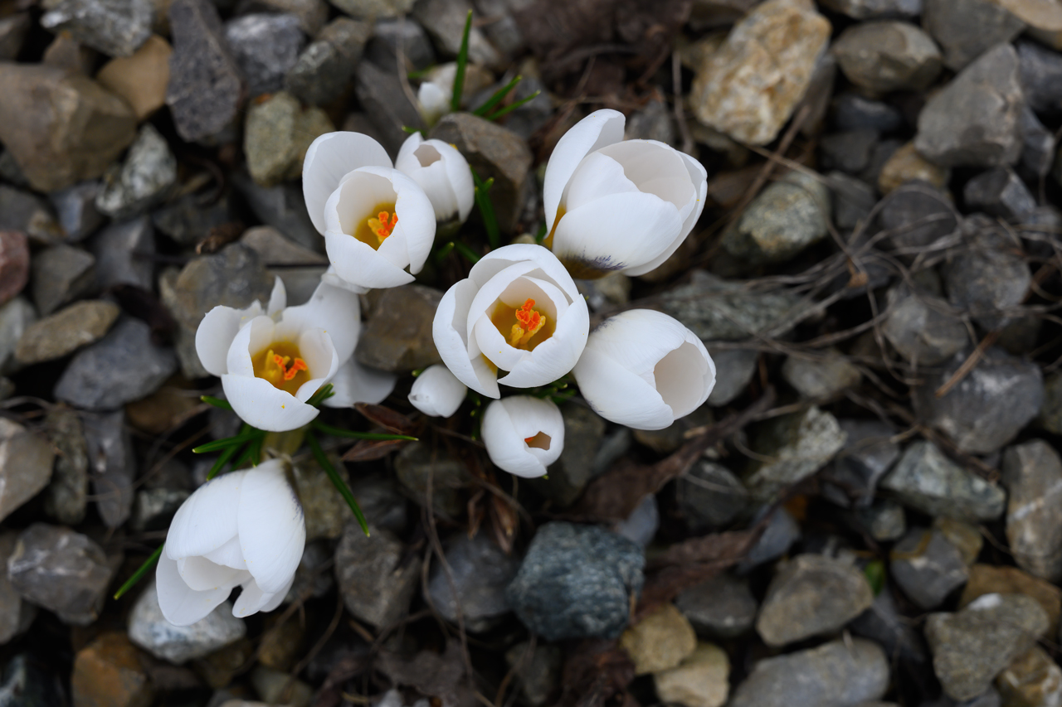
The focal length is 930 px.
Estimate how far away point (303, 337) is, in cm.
24.2
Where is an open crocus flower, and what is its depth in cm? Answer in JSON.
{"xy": [619, 199], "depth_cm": 20.7}
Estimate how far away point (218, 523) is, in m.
0.217
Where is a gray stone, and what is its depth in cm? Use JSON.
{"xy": [577, 582], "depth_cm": 25.9}
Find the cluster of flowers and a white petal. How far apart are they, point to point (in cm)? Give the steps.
Cluster of flowers: pixel (466, 331), depth ≈ 21.4 cm
White petal: pixel (270, 526), depth ≈ 21.8 cm
Offset across the image ≈ 6.5 cm
Depth offset = 21.8 - 21.4 = 0.4 cm
Total distance = √(offset across the image² + depth offset²) = √(6.5² + 0.4²) = 6.5 cm
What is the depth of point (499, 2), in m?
0.312
